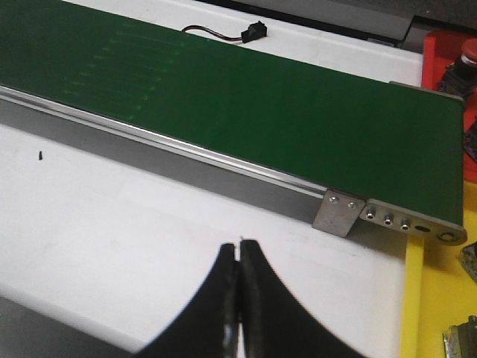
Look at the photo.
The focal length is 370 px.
Q: Find x, y, z, in cm, such that the red-capped button is at the fingertip point plus (x, y, z) along the camera axes x forward, y right, z down.
A: (29.9, 26.0, -17.1)
